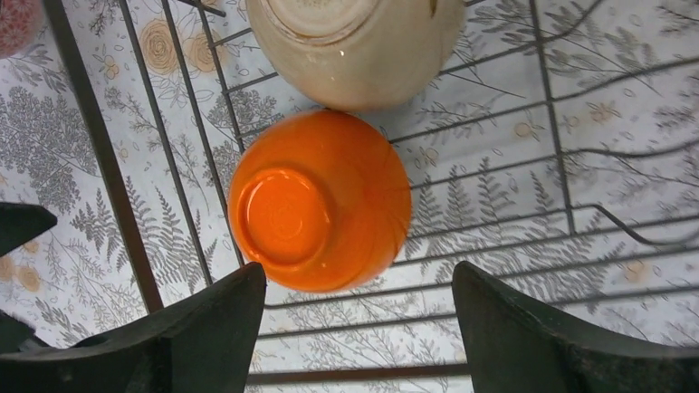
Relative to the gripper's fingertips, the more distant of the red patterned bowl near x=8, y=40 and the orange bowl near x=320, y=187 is the red patterned bowl.
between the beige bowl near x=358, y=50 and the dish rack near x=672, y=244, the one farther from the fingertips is the dish rack.
